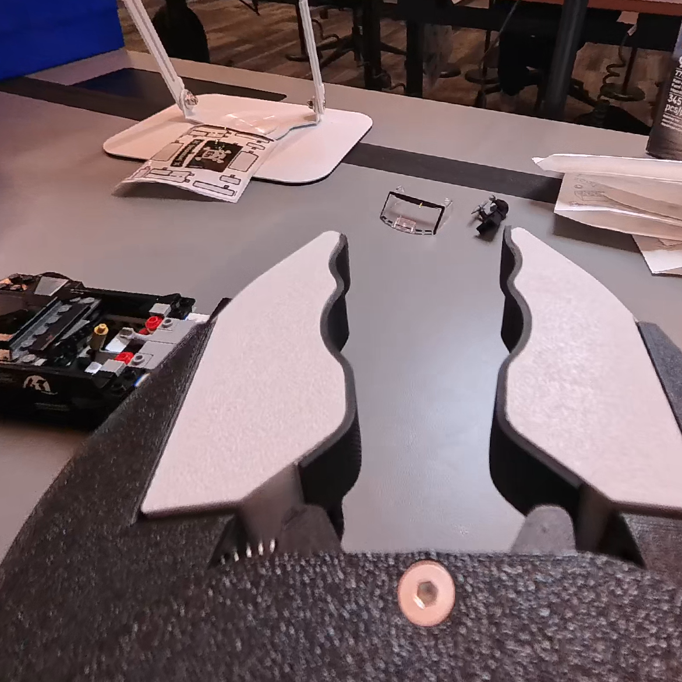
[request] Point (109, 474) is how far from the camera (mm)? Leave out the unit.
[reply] 76
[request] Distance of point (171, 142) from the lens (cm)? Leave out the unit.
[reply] 43.8
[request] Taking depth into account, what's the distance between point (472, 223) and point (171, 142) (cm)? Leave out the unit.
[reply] 28.6
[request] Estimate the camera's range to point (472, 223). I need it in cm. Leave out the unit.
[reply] 34.4
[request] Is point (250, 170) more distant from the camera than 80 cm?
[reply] No.
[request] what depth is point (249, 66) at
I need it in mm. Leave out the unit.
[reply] 2872
